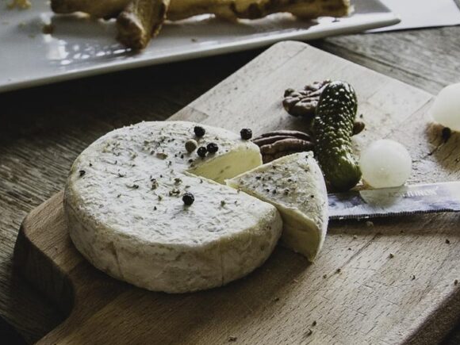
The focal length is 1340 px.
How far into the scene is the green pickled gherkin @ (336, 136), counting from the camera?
That's 67.1 centimeters.
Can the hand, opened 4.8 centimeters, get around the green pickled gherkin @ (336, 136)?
yes
